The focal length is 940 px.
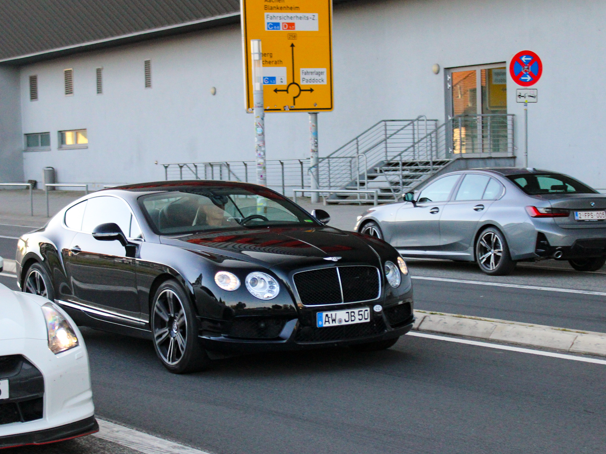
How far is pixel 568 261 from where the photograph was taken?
13.6 m

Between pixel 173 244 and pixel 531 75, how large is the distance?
56.6ft

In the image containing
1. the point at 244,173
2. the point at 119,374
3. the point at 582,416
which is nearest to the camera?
the point at 582,416

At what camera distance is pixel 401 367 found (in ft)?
22.9

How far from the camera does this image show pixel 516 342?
25.5 ft

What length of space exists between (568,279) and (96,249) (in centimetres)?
665

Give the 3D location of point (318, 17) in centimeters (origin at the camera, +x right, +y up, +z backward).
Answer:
(36, 473, -2132)

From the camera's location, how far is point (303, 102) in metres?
21.3

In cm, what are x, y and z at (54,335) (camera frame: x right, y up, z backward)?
(-128, -56, -479)

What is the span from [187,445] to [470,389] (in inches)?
84.4

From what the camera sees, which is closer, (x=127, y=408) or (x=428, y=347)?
(x=127, y=408)

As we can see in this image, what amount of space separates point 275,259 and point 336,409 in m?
1.30

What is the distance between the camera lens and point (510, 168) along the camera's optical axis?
1280 cm

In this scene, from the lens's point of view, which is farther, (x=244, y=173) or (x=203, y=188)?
(x=244, y=173)

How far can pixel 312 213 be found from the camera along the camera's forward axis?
993cm

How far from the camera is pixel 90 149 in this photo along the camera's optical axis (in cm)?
3887

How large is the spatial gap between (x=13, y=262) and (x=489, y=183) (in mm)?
6860

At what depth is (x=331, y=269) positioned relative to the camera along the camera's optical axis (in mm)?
6675

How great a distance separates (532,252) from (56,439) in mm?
8481

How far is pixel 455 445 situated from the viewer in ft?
16.4

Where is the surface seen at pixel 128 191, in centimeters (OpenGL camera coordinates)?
(-147, 30, -790)

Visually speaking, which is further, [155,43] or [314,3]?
[155,43]

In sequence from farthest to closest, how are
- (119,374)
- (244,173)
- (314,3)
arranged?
(244,173) → (314,3) → (119,374)
